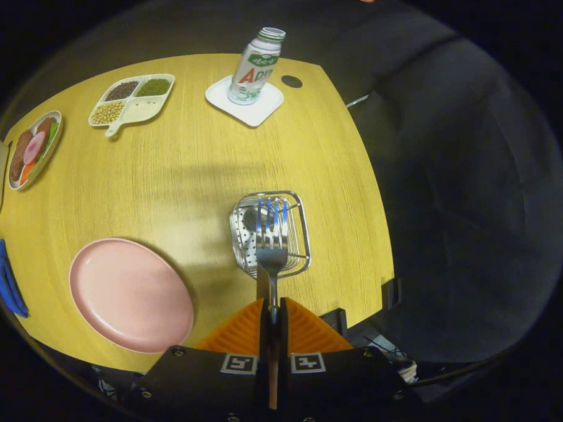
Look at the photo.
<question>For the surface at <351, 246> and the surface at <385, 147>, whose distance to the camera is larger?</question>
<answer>The surface at <385, 147>.</answer>
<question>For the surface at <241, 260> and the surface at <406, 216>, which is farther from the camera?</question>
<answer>The surface at <406, 216>.</answer>
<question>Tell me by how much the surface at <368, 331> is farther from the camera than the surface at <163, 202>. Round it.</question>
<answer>71 cm.</answer>
